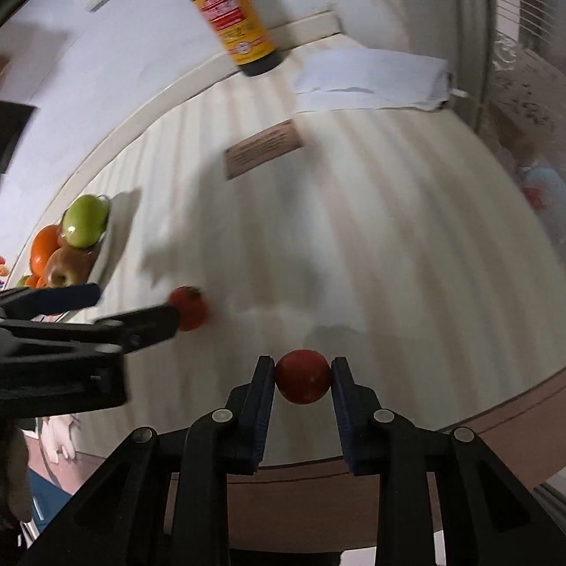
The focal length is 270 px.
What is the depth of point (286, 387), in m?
0.11
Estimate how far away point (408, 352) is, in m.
0.14
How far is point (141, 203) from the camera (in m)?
0.27
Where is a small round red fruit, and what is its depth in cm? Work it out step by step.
Location: (302, 376)
Opposite edges: (303, 348), (303, 404)
Span in pixels = 404 - 348 = 56 px
Real span ≈ 2.5 cm
Depth = focal length × real span / span in pixels = 270 × 2.5 / 56 = 12.1 cm
